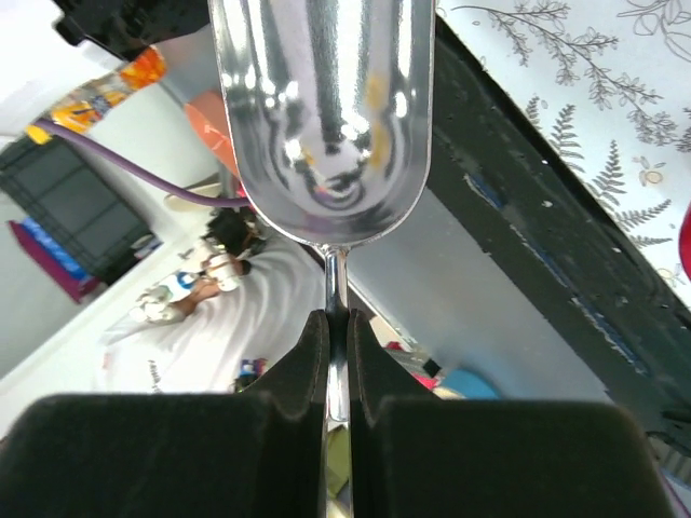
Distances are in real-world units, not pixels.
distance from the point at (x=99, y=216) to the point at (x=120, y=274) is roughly 0.29 m
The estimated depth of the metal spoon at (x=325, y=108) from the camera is 0.10 m.
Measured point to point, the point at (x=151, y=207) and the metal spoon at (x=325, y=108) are 2.21 m apart.
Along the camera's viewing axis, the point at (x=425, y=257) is 0.48 m out.
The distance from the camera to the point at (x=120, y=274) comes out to 2.05 m.
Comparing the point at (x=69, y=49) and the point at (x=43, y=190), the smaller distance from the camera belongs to the point at (x=69, y=49).
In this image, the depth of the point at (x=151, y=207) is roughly 2.08 m.
